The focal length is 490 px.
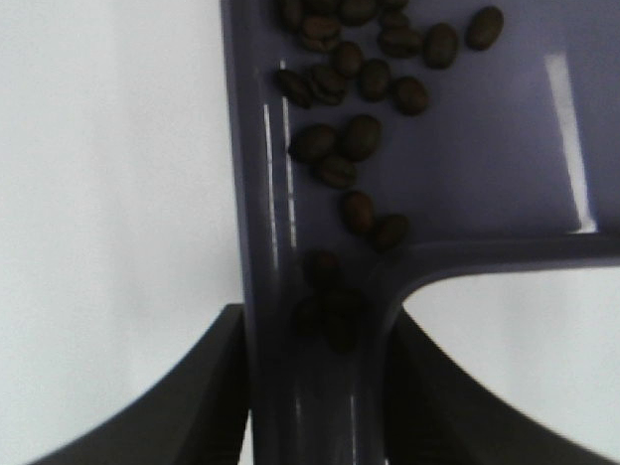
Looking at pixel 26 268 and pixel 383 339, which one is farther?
pixel 26 268

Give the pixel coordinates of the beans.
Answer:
(358, 138)

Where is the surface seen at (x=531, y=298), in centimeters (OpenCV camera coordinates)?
(8.8, 2.6, 19.8)

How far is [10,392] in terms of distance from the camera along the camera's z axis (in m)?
0.19

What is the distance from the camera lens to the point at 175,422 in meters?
0.07

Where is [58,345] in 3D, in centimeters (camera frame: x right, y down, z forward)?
(-9.6, 4.3, 19.2)

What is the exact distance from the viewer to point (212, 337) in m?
0.10

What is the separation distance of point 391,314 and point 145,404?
0.06 meters

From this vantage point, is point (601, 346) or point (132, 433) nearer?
point (132, 433)

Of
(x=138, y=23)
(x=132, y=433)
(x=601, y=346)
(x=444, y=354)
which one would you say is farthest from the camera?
(x=601, y=346)

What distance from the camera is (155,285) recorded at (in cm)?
19.1

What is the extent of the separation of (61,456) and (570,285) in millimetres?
191

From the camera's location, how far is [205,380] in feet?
0.28

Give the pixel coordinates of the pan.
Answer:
(492, 143)

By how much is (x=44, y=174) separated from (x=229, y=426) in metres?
0.14

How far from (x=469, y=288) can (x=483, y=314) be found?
0.039 ft

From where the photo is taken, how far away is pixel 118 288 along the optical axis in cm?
19.1

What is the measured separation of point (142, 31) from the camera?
181mm

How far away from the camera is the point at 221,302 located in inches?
7.60
